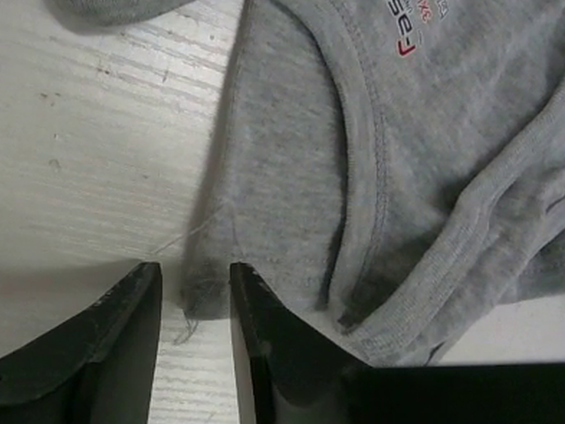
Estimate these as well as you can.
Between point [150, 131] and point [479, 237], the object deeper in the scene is point [479, 237].
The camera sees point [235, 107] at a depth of 154 millimetres.
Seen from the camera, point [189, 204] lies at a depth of 153 millimetres.
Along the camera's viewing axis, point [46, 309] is 138 millimetres out.
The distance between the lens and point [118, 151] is 140 millimetres.
